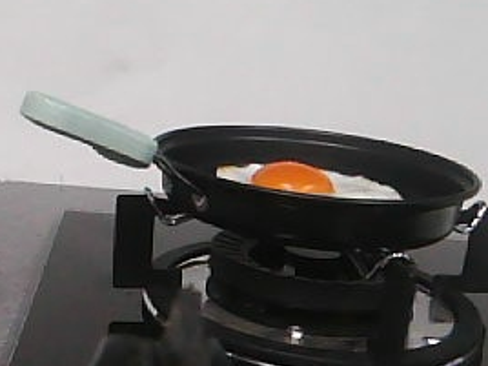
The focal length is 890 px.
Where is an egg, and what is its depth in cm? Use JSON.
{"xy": [299, 177], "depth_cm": 45.6}
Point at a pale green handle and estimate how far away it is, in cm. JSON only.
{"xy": [121, 144], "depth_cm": 37.7}
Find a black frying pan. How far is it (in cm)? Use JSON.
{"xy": [432, 183], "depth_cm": 47.2}
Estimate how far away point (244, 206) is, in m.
0.390
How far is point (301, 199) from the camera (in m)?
0.377
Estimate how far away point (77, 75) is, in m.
0.728
